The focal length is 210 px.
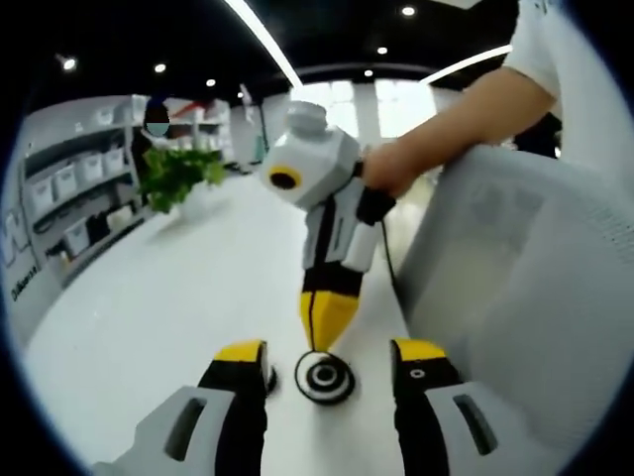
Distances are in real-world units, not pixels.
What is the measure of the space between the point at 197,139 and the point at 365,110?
12.379 ft

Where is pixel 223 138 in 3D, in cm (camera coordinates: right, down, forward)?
(-207.7, -218.5, 362.2)

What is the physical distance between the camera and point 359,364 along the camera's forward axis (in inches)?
6.65

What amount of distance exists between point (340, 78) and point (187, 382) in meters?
5.634

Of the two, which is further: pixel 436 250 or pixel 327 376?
pixel 436 250

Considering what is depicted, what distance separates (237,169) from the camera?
2.072m

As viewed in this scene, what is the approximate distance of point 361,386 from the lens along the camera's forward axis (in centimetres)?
14.9

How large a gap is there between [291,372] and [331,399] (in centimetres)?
5.3

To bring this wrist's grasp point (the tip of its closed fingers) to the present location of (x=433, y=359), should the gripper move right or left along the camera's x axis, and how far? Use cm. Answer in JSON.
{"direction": "right", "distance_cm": 4.6}

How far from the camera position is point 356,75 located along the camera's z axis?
3.885 metres

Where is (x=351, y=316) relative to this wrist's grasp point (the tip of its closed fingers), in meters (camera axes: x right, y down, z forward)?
(0.017, -0.005, 0.031)

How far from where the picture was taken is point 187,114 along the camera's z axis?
239.9 centimetres

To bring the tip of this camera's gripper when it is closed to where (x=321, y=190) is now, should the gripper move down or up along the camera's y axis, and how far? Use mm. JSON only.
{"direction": "up", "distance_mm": 103}

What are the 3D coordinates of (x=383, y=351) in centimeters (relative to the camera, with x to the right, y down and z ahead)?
(5.8, 10.3, 17.7)

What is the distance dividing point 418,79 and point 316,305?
5922 mm

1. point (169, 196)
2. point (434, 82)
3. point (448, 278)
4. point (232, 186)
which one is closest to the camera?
point (448, 278)

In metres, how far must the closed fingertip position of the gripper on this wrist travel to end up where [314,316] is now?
0.037

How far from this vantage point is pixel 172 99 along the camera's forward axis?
2.303 m

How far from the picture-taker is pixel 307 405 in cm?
13.8

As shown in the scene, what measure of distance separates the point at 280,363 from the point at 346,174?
0.598 feet

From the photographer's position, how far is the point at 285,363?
0.179 meters

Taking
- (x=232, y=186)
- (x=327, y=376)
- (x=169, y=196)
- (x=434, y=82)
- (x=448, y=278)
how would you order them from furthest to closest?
1. (x=434, y=82)
2. (x=232, y=186)
3. (x=169, y=196)
4. (x=448, y=278)
5. (x=327, y=376)

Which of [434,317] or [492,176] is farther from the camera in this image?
[434,317]

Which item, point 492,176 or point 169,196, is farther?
point 169,196

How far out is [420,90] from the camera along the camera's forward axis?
3.868m

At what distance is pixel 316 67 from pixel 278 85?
44.46 inches

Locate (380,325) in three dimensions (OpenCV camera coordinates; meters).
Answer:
(0.061, 0.087, 0.205)
